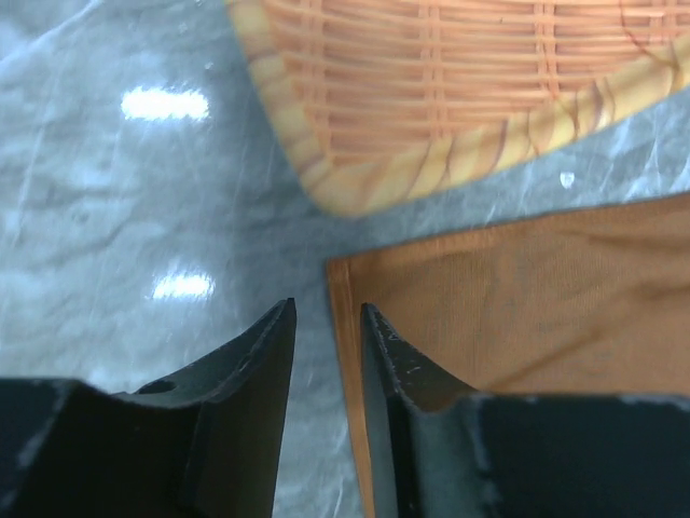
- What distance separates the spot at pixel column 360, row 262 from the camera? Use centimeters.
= 16.9
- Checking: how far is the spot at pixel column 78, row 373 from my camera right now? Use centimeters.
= 16.1
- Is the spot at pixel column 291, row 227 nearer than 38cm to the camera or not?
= yes
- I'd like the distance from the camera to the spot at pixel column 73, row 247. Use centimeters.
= 14.6
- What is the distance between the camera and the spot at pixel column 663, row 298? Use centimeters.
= 20.6
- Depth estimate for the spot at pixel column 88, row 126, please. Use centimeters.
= 13.5
